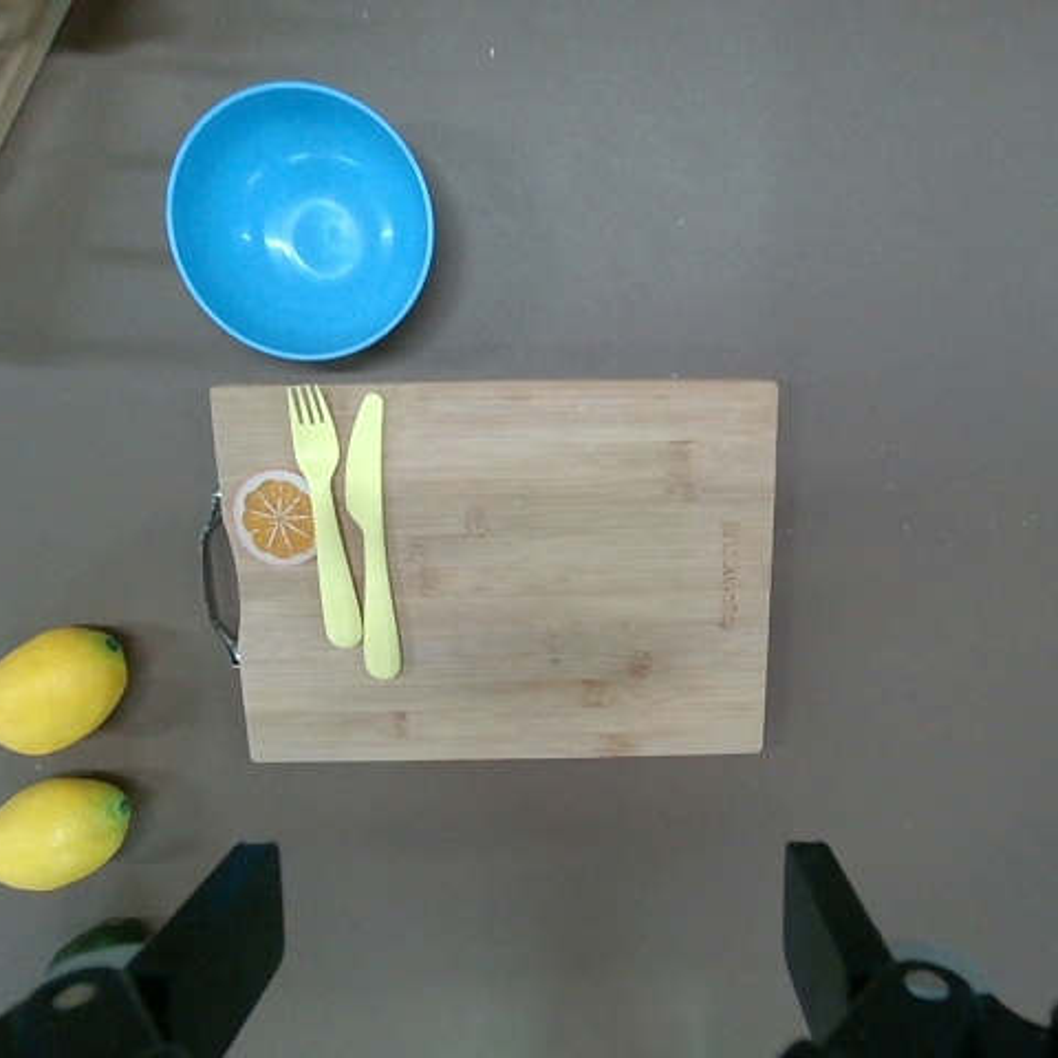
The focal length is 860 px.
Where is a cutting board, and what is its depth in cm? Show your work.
Location: (578, 527)
Opposite edges: (237, 574), (770, 566)
Apparent size = sqrt((770 - 237)^2 + (574 - 566)^2) = 533 px
Actual size ≈ 32.1 cm
Depth = focal length * actual size / apparent size = 860 * 32.1 / 533 = 51.8 cm
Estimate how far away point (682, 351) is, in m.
0.50
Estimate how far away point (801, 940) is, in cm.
13.7
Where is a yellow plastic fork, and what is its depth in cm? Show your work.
Location: (314, 430)
Opposite edges: (308, 387), (345, 646)
Apparent size = sqrt((345 - 308)^2 + (646 - 387)^2) = 262 px
Actual size ≈ 15.6 cm
Depth = focal length * actual size / apparent size = 860 * 15.6 / 262 = 51.2 cm
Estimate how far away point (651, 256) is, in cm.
49.0
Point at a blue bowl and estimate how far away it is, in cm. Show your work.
Location: (300, 219)
Opposite edges: (207, 312), (391, 129)
Apparent size = sqrt((391 - 207)^2 + (312 - 129)^2) = 260 px
Actual size ≈ 13.3 cm
Depth = focal length * actual size / apparent size = 860 * 13.3 / 260 = 44.0 cm
